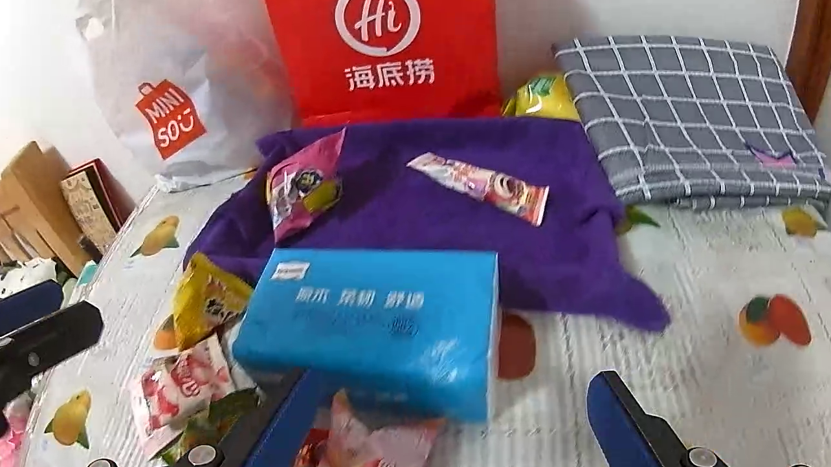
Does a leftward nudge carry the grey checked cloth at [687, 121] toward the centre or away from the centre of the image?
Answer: Toward the centre
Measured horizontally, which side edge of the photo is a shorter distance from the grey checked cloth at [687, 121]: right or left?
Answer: Right
